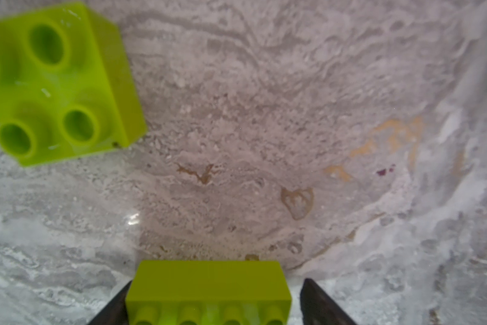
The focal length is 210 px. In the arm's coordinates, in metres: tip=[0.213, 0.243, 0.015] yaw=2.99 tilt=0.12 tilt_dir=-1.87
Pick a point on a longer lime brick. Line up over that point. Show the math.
Longer lime brick: pixel (209, 300)
Spot straight below the gripper: (218, 291)
Offset right in the picture ≈ -0.003 m
Offset up in the picture ≈ 0.012 m, ignoring height (the point only appears below the landing spot because of the viewpoint)
Picture right, in the arm's axes = (cos(yaw), sin(yaw)) = (cos(2.99), sin(2.99)) = (-0.989, 0.151)
Picture up, in the arm's axes = (-sin(yaw), cos(yaw)) = (-0.151, -0.989)
Move = offset right × picture right + offset up × picture up = -0.003 × (-0.989, 0.151) + 0.012 × (-0.151, -0.989) = (0.001, -0.012) m
Target = tip + move = (0.213, 0.243) + (0.001, -0.012) = (0.214, 0.231) m
Length of the move = √(0.001² + (-0.012)²) = 0.012 m
Lined up before moving (within 0.02 m)? 0.012 < 0.02, so yes
